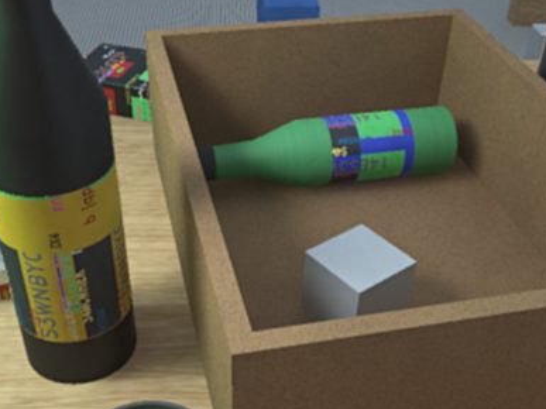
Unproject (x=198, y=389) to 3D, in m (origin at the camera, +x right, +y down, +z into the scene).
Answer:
(-0.049, 0.123, 0.493)

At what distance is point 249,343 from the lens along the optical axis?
36.3 cm

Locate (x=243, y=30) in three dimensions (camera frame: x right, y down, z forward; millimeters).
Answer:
(-26, -154, 683)

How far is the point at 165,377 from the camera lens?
501mm

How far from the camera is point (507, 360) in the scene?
1.343ft

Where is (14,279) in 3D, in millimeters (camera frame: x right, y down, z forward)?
(-156, 46, 453)

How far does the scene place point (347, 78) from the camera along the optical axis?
735mm

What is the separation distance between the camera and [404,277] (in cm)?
51.8

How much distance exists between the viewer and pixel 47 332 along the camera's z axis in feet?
1.532

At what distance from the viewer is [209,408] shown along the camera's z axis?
1.576 feet

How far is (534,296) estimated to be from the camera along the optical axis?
39.7 centimetres

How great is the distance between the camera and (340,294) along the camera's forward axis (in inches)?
20.00
